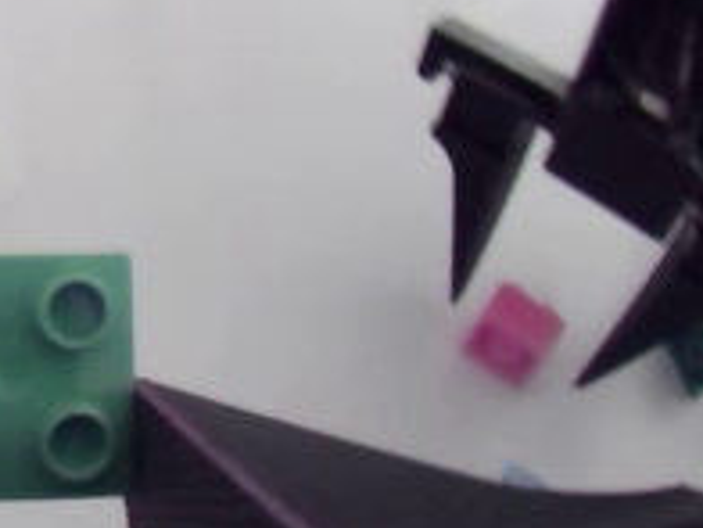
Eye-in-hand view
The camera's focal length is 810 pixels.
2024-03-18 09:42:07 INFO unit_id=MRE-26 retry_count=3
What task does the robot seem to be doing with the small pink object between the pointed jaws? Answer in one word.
Grasping
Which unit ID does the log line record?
The log line records the unit ID MRE-26.
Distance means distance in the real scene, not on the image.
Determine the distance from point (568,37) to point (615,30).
The 3D distance between point (568,37) and point (615,30) comes to 228 millimeters.
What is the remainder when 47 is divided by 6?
The remainder is 5
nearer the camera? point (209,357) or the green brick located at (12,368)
Comparing point (209,357) and the green brick located at (12,368), the smaller distance from the camera belongs to the green brick located at (12,368).
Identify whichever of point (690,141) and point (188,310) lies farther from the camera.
Checking point (690,141) against point (188,310), the farther from the camera turns out to be point (188,310).
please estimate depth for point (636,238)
The depth at point (636,238) is 382 millimeters.
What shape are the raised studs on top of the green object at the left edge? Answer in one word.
Round
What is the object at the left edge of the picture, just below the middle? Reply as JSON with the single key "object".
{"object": "green toy brick"}
